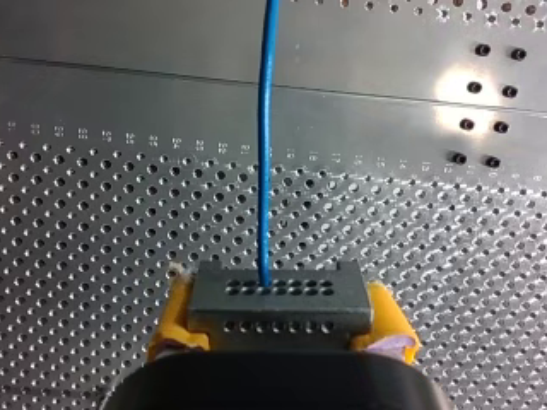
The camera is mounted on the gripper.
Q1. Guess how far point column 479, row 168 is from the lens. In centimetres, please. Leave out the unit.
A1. 45.5

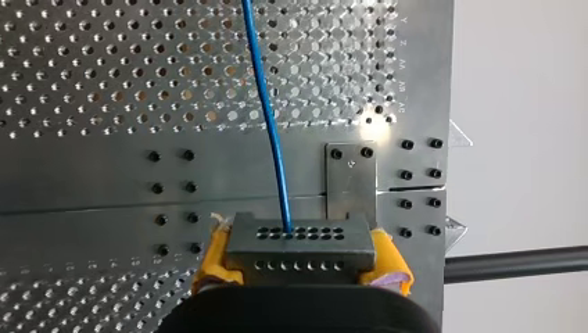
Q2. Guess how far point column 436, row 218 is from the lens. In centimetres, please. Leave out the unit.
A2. 42.9

